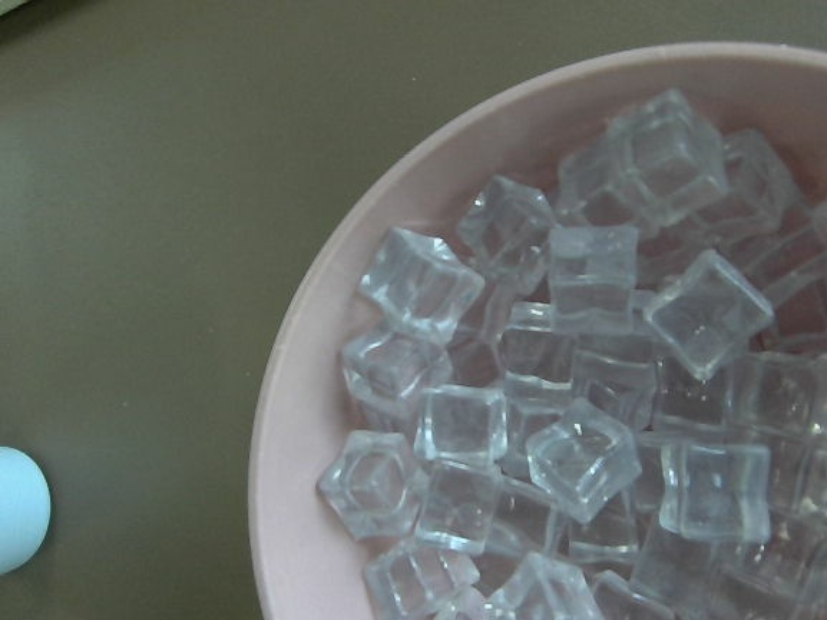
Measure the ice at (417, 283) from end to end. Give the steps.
True size: about 3.0 cm
Edge pixels: (376, 257), (463, 312)
Size in pixels = sqrt((463 - 376)^2 + (312 - 257)^2) = 103 px
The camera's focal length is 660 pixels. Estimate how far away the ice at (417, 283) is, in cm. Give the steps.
Depth = focal length * true size / size in pixels = 660 * 3.0 / 103 = 19.2 cm
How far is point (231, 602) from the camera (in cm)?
27.8
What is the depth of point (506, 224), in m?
0.188
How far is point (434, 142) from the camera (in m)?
0.176
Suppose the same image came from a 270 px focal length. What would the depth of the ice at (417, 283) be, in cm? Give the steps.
Depth = focal length * true size / size in pixels = 270 * 3.0 / 103 = 7.9 cm
